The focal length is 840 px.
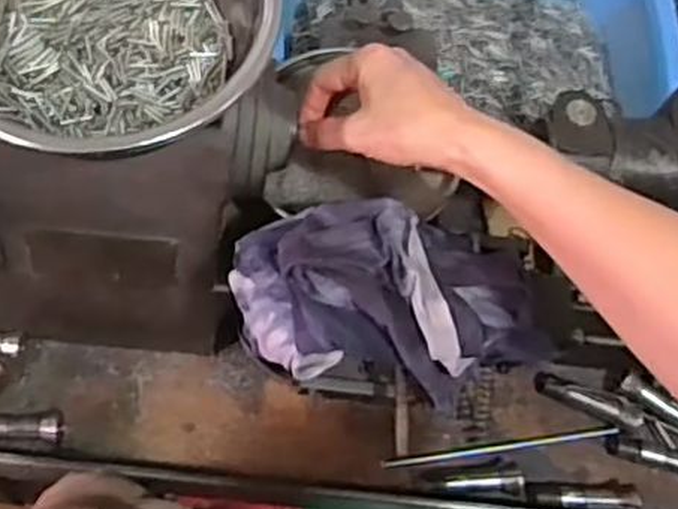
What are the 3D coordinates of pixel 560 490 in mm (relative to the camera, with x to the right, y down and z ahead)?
(168, 180, 677)

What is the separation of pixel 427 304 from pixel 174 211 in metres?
0.158

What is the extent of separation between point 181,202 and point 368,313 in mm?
128

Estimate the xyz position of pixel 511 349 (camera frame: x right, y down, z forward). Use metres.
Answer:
(0.097, 0.054, 0.496)

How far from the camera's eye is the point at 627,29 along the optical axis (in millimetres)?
790

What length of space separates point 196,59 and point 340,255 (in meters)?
0.134

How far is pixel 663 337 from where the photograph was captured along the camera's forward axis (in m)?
0.376

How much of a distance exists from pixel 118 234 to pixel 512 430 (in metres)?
0.370

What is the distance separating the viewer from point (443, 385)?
0.487 meters

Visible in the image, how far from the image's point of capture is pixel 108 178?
47.6 centimetres

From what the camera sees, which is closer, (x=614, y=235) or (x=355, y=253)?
(x=614, y=235)

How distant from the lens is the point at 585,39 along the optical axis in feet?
2.663

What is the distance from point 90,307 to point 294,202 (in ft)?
0.582

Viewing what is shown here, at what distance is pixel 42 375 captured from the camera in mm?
666

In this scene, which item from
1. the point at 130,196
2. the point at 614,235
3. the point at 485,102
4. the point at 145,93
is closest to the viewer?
the point at 614,235

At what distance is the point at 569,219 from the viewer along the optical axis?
40.1cm

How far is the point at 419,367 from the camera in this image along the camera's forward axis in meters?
0.474

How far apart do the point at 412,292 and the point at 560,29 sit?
0.451 m

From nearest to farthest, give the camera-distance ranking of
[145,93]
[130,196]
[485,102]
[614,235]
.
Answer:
[614,235] → [145,93] → [130,196] → [485,102]

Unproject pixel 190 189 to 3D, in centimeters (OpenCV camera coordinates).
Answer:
(-8.6, -3.8, 48.3)

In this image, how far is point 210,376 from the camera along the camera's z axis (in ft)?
2.253

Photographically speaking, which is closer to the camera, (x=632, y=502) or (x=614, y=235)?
(x=614, y=235)

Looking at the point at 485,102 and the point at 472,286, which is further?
the point at 485,102
